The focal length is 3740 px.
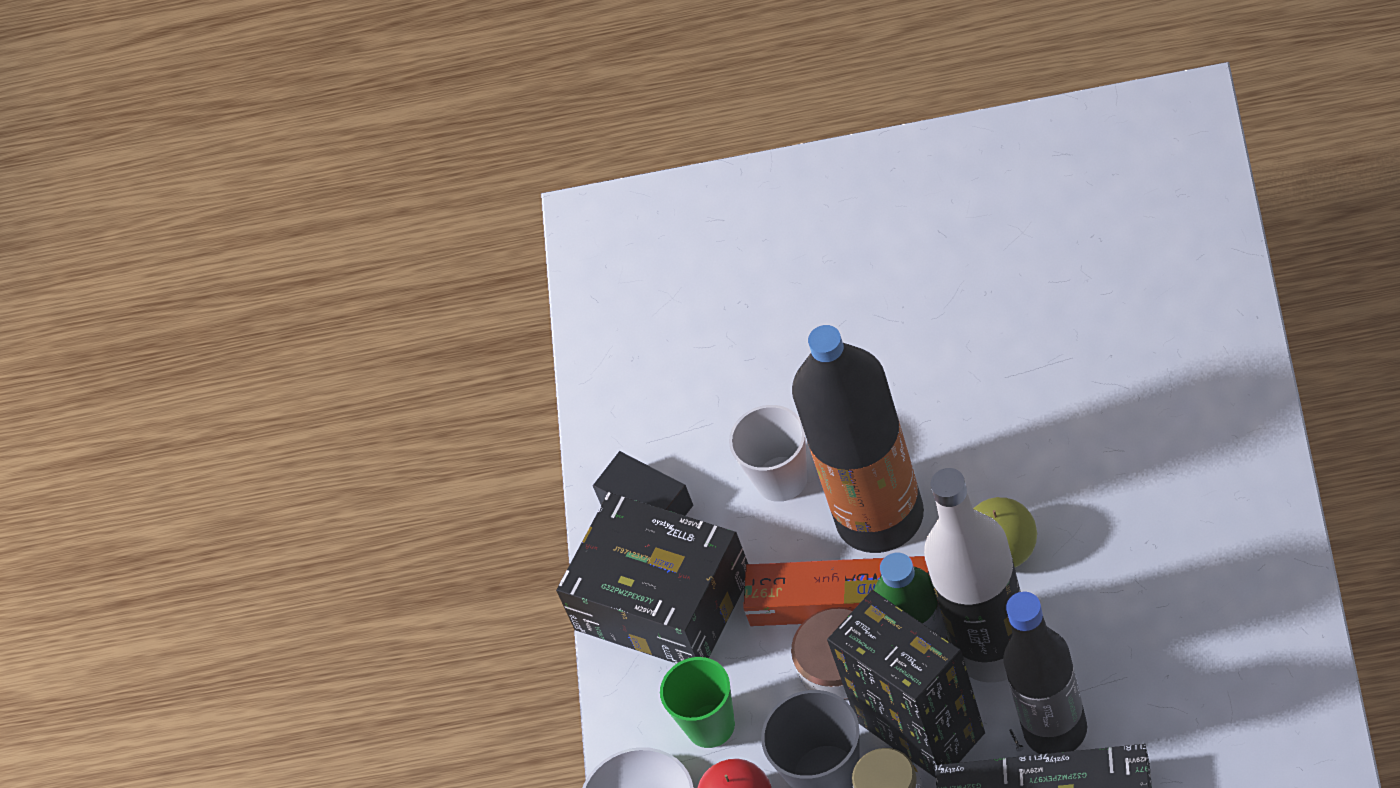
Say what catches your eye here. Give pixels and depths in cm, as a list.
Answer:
- bottle (1042, 680): 333.3 cm

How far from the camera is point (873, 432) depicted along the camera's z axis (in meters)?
3.442

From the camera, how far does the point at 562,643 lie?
4413 millimetres

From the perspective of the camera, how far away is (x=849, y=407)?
11.179 ft

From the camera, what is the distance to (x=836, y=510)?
356.7cm

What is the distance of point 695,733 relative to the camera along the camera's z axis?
349.4 cm

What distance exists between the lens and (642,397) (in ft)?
12.337

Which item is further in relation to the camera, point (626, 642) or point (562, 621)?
point (562, 621)

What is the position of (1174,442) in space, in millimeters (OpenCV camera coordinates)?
(458, 47, 3608)

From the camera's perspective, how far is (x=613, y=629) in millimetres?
3582

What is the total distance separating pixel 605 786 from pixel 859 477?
0.377m

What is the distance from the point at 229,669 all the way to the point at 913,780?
1.372 metres

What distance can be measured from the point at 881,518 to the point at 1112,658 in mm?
256

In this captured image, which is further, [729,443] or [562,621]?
[562,621]

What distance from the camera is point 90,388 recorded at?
15.610 ft

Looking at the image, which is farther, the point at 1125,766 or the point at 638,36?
the point at 638,36

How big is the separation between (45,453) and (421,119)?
656 millimetres

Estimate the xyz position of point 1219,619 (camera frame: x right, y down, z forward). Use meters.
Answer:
(0.486, 0.211, 3.494)
